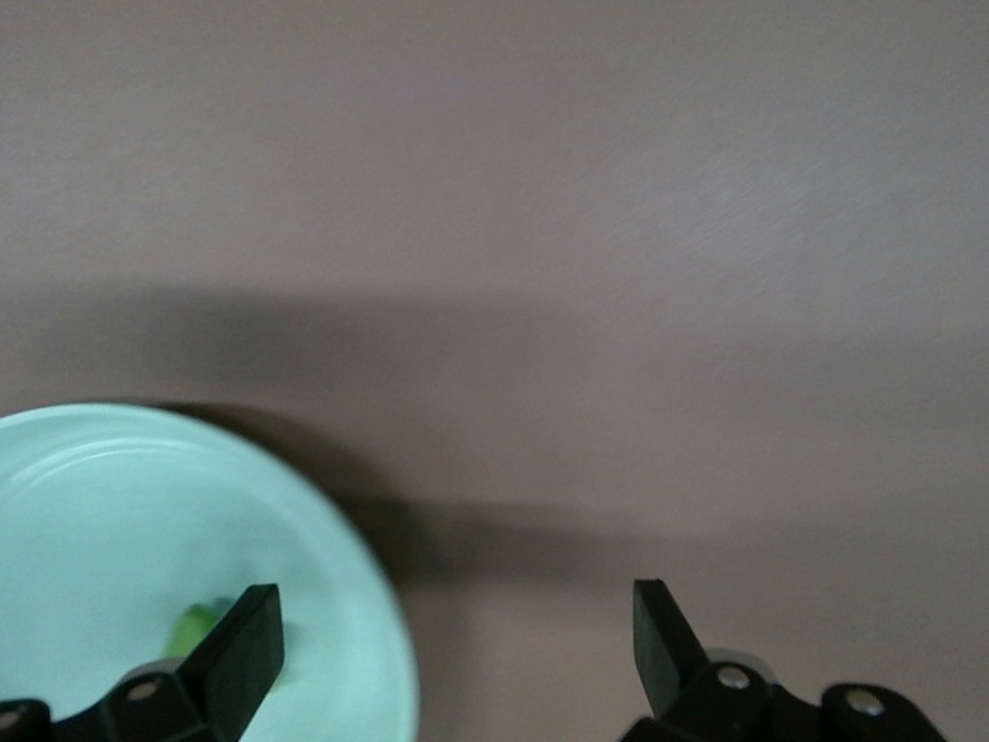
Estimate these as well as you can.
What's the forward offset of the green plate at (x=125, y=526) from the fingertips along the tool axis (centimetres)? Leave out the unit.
5.2

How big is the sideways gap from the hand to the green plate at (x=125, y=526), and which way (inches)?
4.8 to the left

